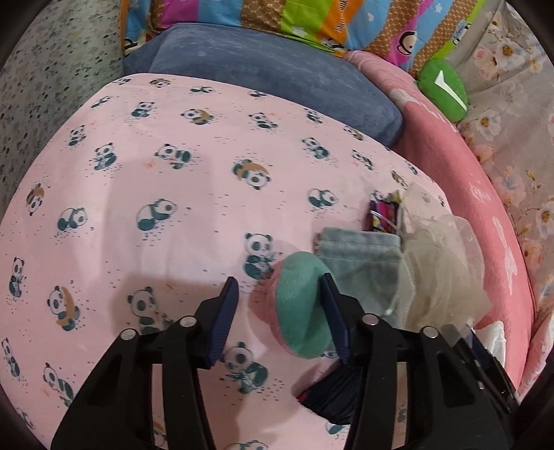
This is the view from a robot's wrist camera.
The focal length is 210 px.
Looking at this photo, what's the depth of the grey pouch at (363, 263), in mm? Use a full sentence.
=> Seen from the camera, the grey pouch at (363, 263) lies at a depth of 148 mm.
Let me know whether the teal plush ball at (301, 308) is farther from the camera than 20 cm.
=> no
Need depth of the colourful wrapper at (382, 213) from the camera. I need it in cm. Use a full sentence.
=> The colourful wrapper at (382, 213) has a depth from the camera of 19.5 cm.
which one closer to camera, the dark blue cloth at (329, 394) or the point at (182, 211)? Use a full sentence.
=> Between the dark blue cloth at (329, 394) and the point at (182, 211), the lens is nearest to the dark blue cloth at (329, 394).
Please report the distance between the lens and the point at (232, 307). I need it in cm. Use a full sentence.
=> The point at (232, 307) lies at roughly 10.5 cm from the camera.
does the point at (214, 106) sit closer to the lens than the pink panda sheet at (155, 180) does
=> no
